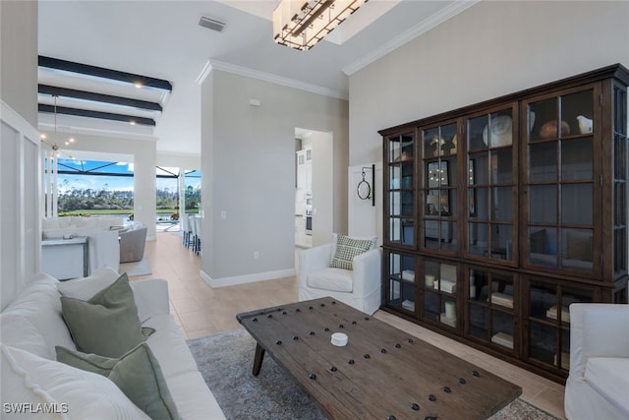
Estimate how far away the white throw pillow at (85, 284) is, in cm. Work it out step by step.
Edge pixels: (61, 295), (119, 274)
Real span ≈ 37.4 cm
Span in the image = √((119 - 61)² + (295 - 274)²) = 62 px
Focal length ≈ 300 px
Depth = focal length × real span / span in the image = 300 × 37.4 / 62 = 181.0 cm
